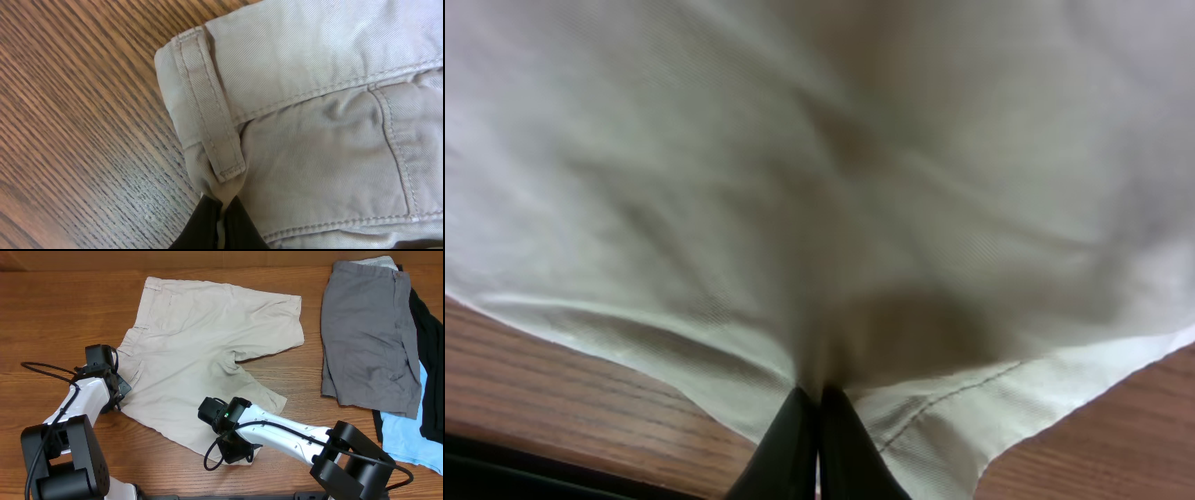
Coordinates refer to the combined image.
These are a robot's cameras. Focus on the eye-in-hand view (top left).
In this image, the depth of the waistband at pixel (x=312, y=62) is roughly 9 centimeters.
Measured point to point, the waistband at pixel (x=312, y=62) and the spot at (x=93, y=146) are 11 centimeters apart.
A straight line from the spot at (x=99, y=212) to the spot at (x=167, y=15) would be 10 centimeters long.
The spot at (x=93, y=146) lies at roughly 11 centimeters from the camera.
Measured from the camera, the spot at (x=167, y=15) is 10 centimeters away.
